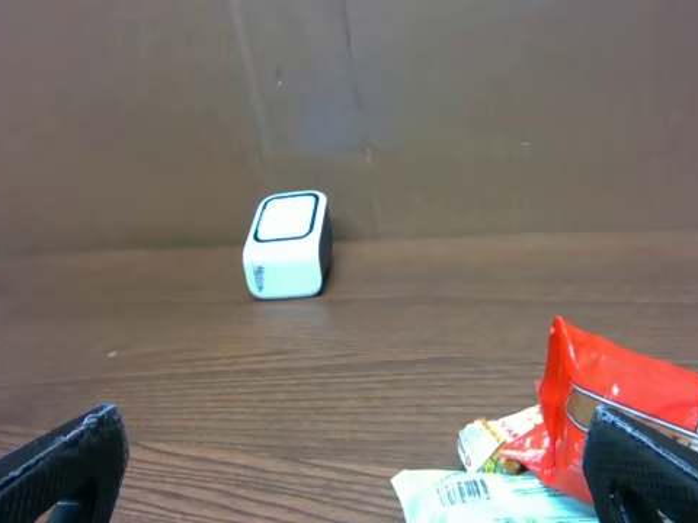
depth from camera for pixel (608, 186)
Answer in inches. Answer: Depth: 21.6 in.
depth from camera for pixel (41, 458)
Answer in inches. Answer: Depth: 2.8 in.
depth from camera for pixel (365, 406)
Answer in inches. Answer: Depth: 14.4 in.
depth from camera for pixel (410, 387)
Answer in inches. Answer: Depth: 14.9 in.
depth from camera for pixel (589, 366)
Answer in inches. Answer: Depth: 7.9 in.
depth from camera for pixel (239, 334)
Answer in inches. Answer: Depth: 19.4 in.
